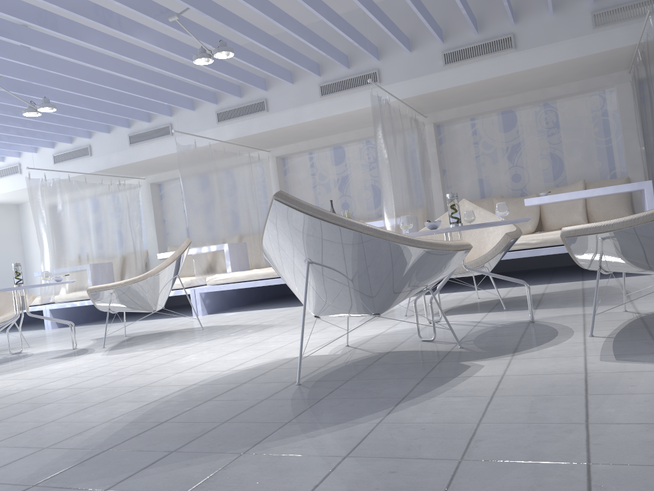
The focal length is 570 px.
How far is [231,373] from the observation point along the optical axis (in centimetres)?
262

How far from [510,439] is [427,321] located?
2025mm

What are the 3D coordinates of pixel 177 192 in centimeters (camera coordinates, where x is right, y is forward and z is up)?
(-228, 880, 81)

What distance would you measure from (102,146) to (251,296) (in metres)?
3.04

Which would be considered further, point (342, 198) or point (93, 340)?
point (342, 198)

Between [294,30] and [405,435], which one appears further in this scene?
[294,30]

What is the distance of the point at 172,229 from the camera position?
8.87 meters

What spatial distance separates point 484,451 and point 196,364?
1.99m

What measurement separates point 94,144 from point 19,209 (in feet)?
10.1

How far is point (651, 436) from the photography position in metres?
1.26

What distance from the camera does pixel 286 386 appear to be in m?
2.21

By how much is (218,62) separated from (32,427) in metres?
4.54

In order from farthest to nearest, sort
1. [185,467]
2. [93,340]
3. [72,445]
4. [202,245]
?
[202,245], [93,340], [72,445], [185,467]

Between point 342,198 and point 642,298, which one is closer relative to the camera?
point 642,298

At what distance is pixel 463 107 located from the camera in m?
6.81

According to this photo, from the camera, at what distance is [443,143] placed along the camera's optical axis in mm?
7129

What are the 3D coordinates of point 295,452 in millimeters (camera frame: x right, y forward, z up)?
(-79, 1460, -525)

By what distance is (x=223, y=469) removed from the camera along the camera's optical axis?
141cm

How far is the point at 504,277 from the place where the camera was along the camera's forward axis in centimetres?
297

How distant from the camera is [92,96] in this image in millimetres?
6116

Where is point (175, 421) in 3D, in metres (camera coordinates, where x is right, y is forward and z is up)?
(-0.51, 1.92, -0.59)

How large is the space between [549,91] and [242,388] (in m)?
5.51

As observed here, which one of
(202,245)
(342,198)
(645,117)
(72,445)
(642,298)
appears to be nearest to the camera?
(72,445)
